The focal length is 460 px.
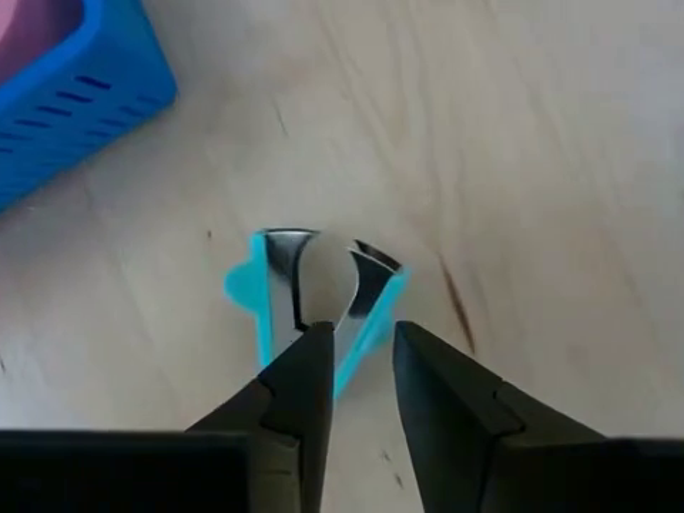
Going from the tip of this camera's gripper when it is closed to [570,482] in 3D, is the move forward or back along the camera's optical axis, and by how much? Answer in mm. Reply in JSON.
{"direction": "back", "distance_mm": 66}

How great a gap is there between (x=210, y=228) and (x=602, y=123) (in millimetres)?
120

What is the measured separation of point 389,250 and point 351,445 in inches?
2.43

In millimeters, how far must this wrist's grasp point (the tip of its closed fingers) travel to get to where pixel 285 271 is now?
38

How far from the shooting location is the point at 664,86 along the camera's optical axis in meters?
0.125

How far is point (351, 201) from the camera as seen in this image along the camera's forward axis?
142mm

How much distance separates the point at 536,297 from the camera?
0.132 metres

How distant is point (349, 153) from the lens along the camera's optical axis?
0.468ft

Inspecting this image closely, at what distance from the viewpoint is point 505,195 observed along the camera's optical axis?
0.437 feet

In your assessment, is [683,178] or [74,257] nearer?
[683,178]

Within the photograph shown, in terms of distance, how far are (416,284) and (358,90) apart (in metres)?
0.062

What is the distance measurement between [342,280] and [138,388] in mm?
83

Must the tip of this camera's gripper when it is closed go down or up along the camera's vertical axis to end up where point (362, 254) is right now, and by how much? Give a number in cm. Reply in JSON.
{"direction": "up", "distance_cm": 2.1}

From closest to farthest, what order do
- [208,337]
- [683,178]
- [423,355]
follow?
[423,355] < [683,178] < [208,337]

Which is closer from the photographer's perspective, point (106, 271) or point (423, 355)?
point (423, 355)

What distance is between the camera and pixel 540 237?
13.1 centimetres

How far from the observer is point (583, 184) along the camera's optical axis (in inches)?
5.08

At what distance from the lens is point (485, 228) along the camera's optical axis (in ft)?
0.441

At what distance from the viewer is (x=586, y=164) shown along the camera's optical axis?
0.423 ft

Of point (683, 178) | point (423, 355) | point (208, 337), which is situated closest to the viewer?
point (423, 355)

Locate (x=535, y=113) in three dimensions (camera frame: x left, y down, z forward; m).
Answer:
(-0.054, -0.040, 0.132)

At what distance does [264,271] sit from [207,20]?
8.8 centimetres

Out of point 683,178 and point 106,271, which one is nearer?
point 683,178

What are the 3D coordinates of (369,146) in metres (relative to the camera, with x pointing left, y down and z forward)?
(-0.008, -0.034, 0.141)

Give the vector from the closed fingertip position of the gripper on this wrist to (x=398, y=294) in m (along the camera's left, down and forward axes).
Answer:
(-0.011, -0.009, 0.024)

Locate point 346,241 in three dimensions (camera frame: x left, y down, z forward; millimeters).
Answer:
(-1, -5, 143)

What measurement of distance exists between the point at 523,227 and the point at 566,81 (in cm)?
4.1
